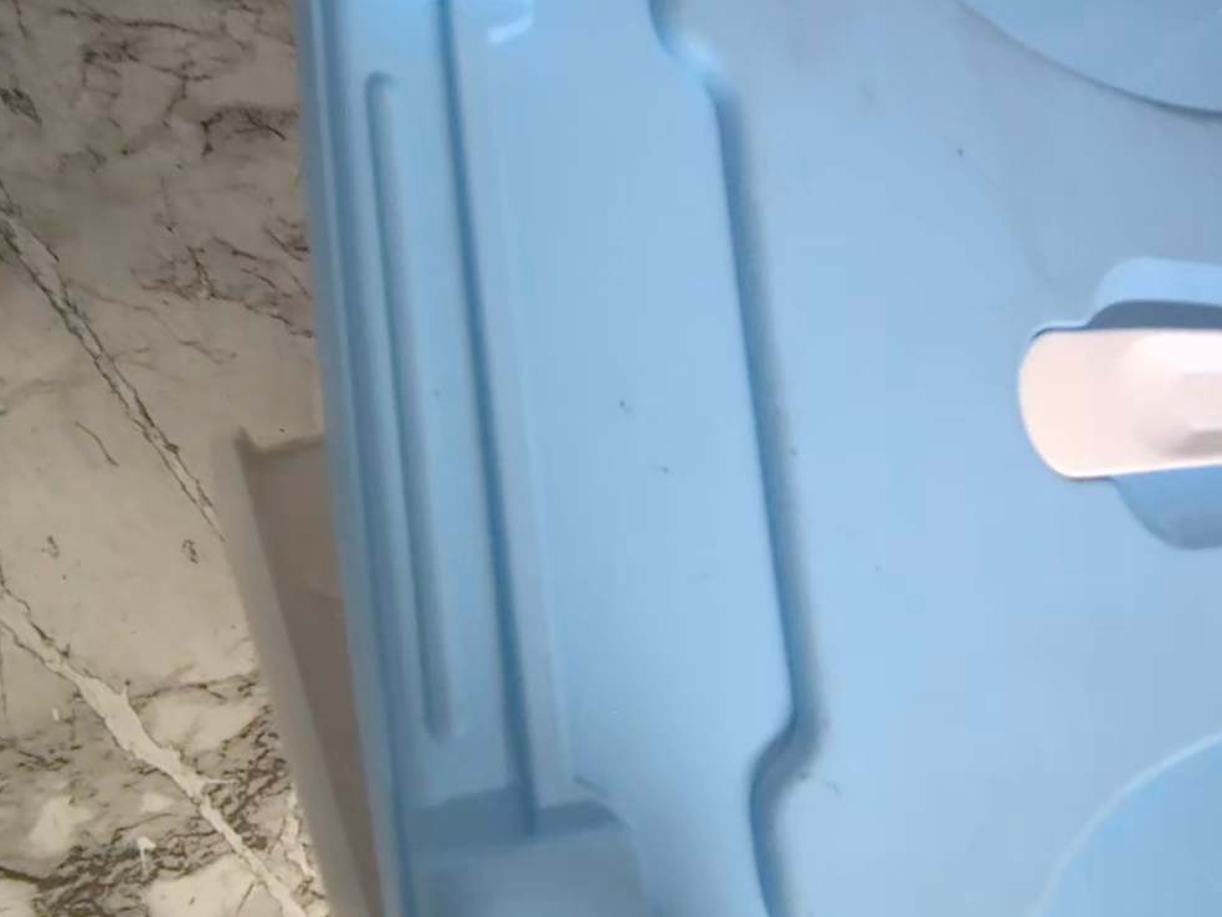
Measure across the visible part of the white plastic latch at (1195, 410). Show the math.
Physical size ~ 2.5 cm
Endpoints: (1194, 330), (1196, 467)
Apparent size = sqrt((1196 - 1194)**2 + (467 - 330)**2) = 137 px
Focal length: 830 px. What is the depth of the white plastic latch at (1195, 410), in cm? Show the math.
Depth = focal length * physical size / apparent size = 830 * 2.5 / 137 = 15.1 cm
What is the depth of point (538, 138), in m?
0.104
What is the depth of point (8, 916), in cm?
21.8
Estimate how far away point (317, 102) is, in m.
0.097
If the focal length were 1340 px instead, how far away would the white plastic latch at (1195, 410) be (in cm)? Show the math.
Depth = focal length * physical size / apparent size = 1340 * 2.5 / 137 = 24.5 cm
